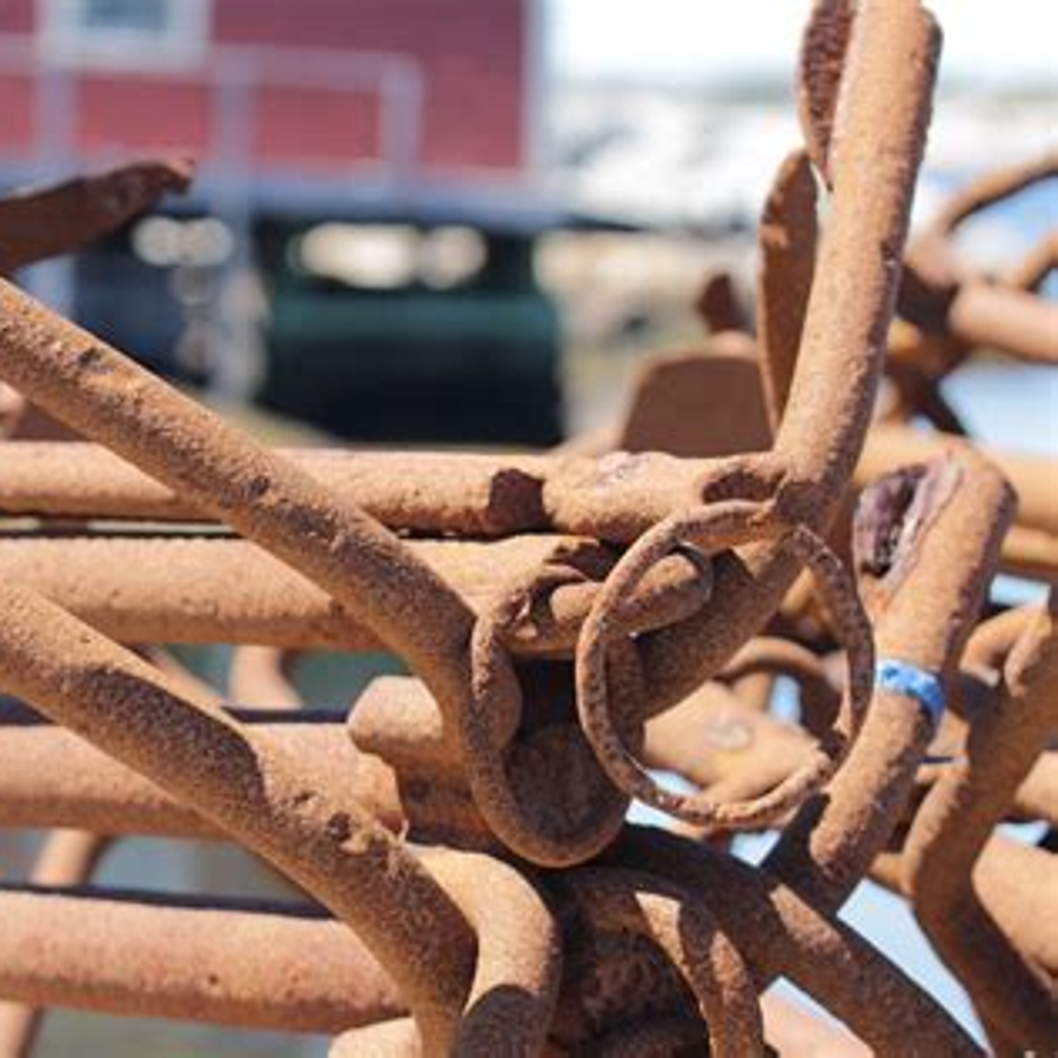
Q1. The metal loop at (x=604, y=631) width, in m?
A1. 0.10 m

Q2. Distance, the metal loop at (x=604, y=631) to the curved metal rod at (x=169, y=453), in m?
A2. 0.15 m

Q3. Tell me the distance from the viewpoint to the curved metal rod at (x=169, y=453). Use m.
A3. 1.30 m

